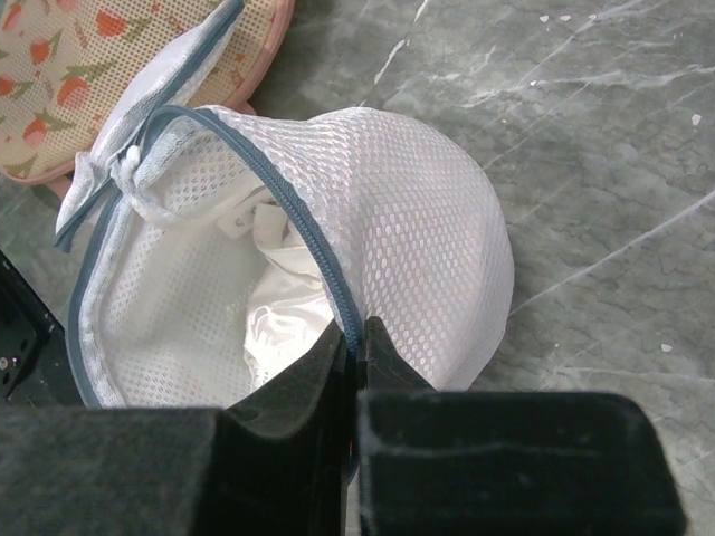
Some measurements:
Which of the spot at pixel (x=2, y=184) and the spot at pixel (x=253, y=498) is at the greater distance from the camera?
spot at pixel (x=2, y=184)

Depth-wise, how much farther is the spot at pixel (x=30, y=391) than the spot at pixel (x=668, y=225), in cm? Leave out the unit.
18.5

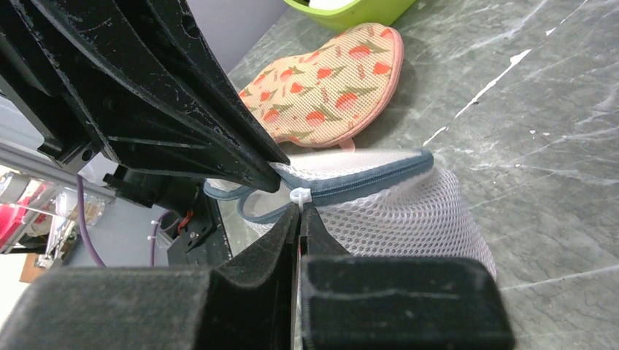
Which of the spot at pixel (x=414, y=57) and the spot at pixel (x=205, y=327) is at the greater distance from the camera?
spot at pixel (x=414, y=57)

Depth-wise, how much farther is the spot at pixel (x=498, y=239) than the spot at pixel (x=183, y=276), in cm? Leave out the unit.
23.4

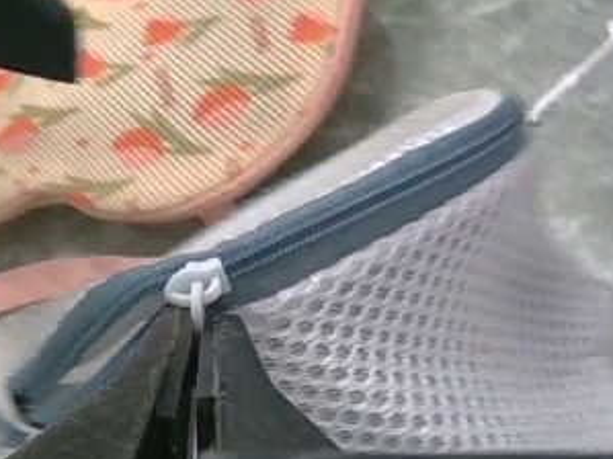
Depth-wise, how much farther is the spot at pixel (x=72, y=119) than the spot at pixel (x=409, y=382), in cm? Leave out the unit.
30.3

